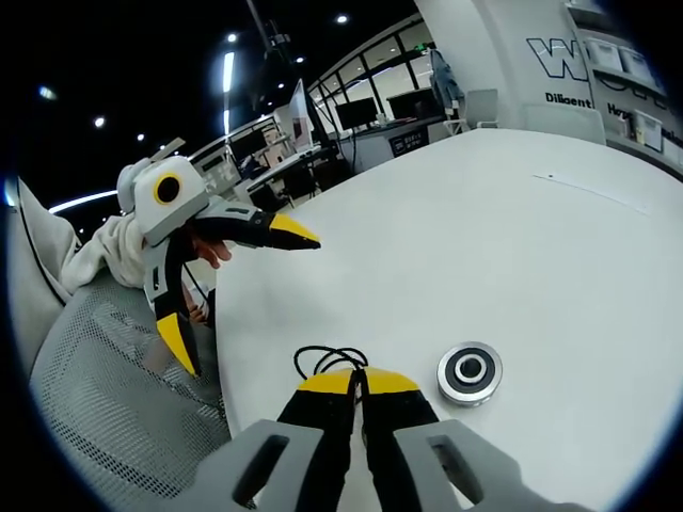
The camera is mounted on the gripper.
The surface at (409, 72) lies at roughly 260.9 cm from the camera.
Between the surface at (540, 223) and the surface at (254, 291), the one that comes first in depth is the surface at (540, 223).
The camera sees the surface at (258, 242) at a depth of 19.9 cm.
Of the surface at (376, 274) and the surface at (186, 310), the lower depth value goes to the surface at (186, 310).
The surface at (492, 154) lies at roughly 45.5 cm from the camera.
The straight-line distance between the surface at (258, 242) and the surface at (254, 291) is 12.9 cm.
